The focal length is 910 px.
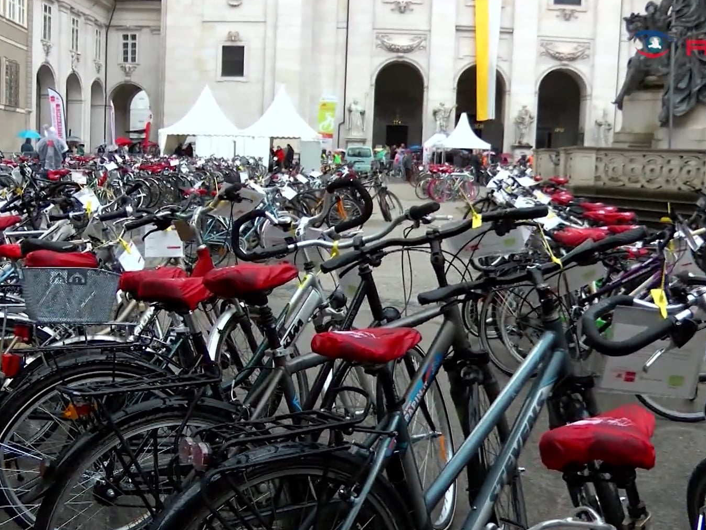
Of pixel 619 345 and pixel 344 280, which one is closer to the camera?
pixel 619 345

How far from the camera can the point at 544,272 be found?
2.84 meters

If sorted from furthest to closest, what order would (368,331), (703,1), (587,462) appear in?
(703,1) > (368,331) > (587,462)

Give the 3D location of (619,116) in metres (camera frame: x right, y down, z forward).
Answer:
(11.37, -6.32, 39.32)

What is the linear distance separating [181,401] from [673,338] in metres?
1.35

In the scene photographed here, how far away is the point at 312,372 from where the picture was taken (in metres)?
4.62

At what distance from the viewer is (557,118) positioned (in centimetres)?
4587

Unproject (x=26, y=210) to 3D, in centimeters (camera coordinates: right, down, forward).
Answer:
(-244, -41, 667)

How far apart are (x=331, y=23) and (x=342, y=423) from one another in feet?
127

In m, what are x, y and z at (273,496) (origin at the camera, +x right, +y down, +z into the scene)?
(-0.19, 0.55, 2.16)

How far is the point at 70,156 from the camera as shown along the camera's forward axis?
2198cm

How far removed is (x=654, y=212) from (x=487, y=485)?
1106 cm

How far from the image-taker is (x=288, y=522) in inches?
84.7

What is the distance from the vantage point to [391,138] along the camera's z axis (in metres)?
46.0

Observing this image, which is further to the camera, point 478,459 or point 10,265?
point 10,265

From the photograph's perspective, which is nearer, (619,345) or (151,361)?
(619,345)

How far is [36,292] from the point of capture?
3.07 metres

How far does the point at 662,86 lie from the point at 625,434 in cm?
1417

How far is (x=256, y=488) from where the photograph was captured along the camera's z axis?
2156mm

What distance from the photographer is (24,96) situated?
116ft

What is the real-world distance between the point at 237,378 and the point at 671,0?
13.3 m

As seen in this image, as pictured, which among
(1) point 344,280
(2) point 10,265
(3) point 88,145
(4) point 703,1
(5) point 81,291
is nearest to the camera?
(5) point 81,291

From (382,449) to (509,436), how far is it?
18.1 inches
